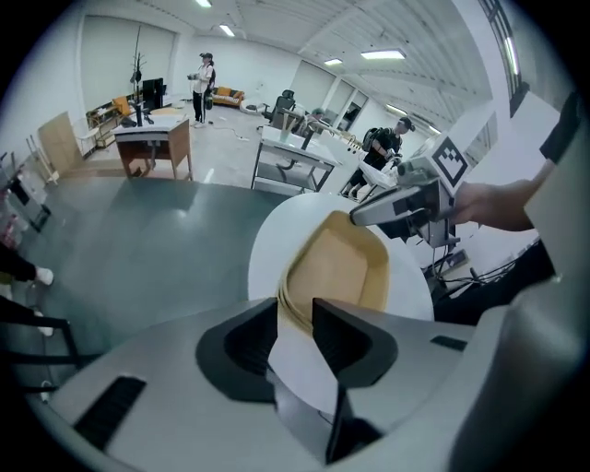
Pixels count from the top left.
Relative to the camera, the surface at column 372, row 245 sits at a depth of 8.0in.
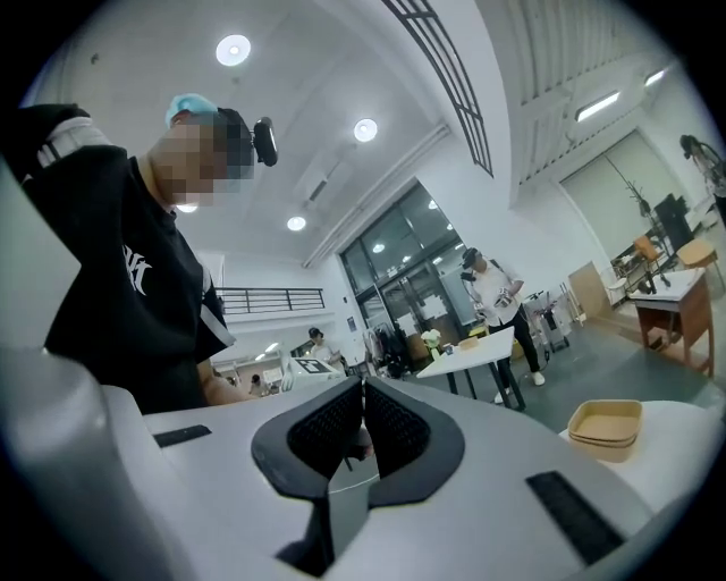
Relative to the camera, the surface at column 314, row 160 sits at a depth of 132.6in.
